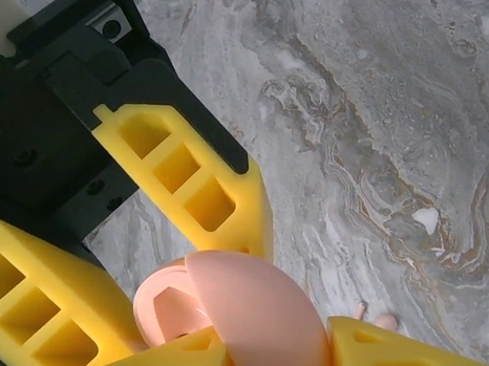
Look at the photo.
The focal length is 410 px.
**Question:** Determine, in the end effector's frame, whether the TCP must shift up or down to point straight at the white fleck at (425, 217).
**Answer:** down

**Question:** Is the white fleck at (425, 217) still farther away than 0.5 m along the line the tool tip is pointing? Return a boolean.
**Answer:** false

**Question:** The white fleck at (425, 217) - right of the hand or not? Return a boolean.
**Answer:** true

